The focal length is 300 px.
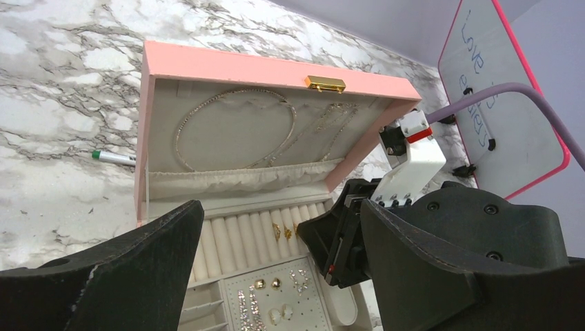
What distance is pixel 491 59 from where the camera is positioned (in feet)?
1.836

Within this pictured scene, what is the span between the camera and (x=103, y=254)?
0.080 m

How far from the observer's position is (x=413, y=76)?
801 mm

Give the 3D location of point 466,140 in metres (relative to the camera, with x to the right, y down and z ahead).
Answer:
(0.414, -0.070, 0.717)

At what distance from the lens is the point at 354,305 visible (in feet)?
1.109

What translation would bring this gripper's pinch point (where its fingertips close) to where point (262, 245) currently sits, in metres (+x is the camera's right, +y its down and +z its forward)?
(-0.029, 0.065, 0.181)

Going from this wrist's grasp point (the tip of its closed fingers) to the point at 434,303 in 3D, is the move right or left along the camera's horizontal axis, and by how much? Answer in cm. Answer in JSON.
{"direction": "right", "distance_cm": 4.2}

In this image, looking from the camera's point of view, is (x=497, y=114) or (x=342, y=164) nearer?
(x=342, y=164)

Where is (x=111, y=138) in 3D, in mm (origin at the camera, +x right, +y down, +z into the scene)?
(-224, -37, 361)

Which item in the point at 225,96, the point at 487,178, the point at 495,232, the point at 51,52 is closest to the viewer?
the point at 495,232

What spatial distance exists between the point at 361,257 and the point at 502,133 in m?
0.479

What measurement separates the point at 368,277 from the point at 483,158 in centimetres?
52.9

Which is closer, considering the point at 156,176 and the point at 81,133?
the point at 156,176

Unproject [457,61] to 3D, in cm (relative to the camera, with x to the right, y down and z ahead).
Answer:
(38.1, -25.4, 69.5)

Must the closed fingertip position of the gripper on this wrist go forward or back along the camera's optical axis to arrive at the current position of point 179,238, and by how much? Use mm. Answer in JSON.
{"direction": "back", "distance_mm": 32}

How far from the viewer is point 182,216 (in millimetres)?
121

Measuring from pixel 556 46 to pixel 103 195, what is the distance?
3.089 ft

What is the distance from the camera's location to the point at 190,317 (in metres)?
0.268

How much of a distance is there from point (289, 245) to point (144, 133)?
0.215 meters

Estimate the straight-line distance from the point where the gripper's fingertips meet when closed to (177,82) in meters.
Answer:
0.102

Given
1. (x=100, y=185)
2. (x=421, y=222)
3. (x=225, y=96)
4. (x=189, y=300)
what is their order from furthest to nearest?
(x=100, y=185)
(x=189, y=300)
(x=225, y=96)
(x=421, y=222)

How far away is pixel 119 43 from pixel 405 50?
69.4cm

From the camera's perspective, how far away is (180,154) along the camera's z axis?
0.241 meters

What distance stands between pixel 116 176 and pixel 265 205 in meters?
0.178

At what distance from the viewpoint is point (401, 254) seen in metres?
0.095

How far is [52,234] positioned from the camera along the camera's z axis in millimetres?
297

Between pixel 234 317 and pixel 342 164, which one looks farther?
pixel 342 164
